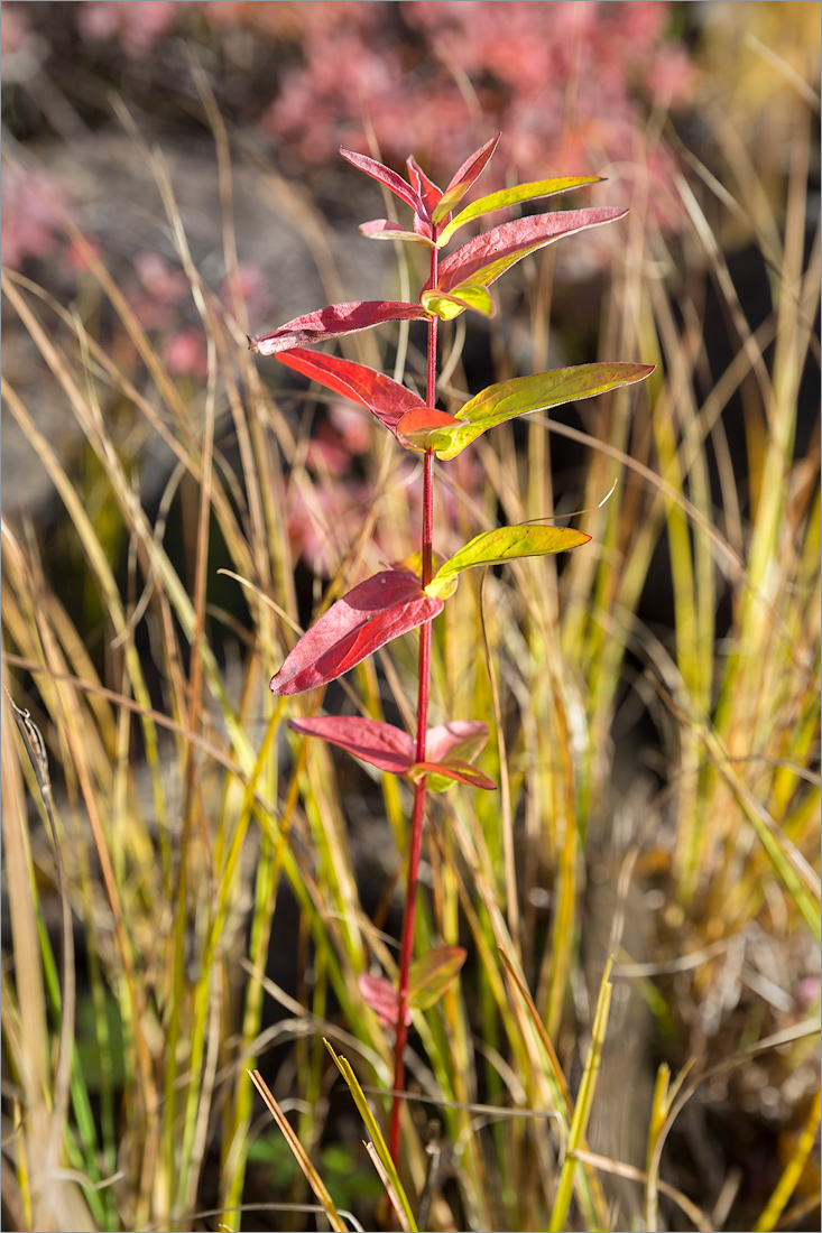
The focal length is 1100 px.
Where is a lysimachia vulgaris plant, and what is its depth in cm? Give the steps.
Position in the image: (427, 439)
Edge pixels: (390, 1149), (487, 144)
Size in pixels = sqrt((487 - 390)**2 + (1149 - 144)**2) = 1010 px
Physical size ~ 26.6 cm
Distance from the camera = focal length * physical size / size in pixels = 1100 * 26.6 / 1010 = 29.0 cm
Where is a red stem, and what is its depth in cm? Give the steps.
Position in the image: (418, 754)
Edge pixels: (396, 1161), (433, 251)
Size in pixels = sqrt((433 - 396)**2 + (1161 - 251)**2) = 911 px
Physical size ~ 27.3 cm
Distance from the camera = focal length * physical size / size in pixels = 1100 * 27.3 / 911 = 33.0 cm
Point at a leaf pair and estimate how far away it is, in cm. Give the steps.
Position in the image: (470, 415)
Edge pixels: (278, 359), (652, 370)
Size in pixels = sqrt((652 - 278)**2 + (370 - 359)**2) = 374 px
Physical size ~ 9.7 cm
Distance from the camera = focal length * physical size / size in pixels = 1100 * 9.7 / 374 = 28.5 cm
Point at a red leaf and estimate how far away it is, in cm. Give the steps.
Position in the image: (514, 246)
Edge pixels: (425, 287), (625, 209)
Size in pixels = sqrt((625 - 425)**2 + (287 - 209)**2) = 215 px
Physical size ~ 5.6 cm
Distance from the camera = focal length * physical size / size in pixels = 1100 * 5.6 / 215 = 28.7 cm
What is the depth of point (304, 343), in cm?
27.7
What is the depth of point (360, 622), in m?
0.29
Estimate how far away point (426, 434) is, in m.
0.28
